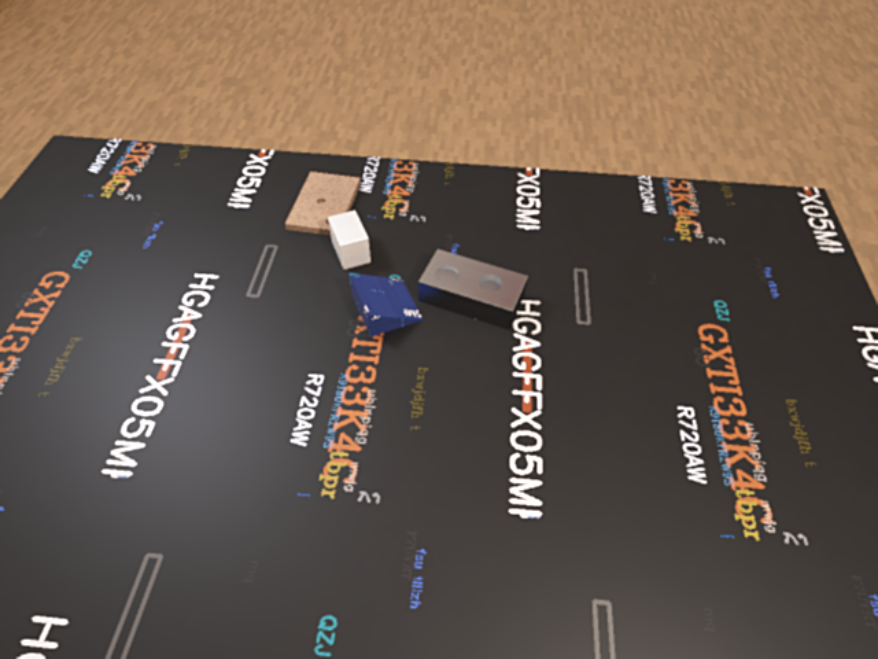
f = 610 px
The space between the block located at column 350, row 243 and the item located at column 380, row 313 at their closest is 3.6 cm.
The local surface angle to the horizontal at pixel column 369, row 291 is 31°.
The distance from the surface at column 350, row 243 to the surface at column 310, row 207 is 10.1 cm.
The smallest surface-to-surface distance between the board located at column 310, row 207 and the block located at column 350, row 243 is 0.6 cm.
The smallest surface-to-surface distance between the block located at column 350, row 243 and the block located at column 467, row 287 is 6.7 cm.
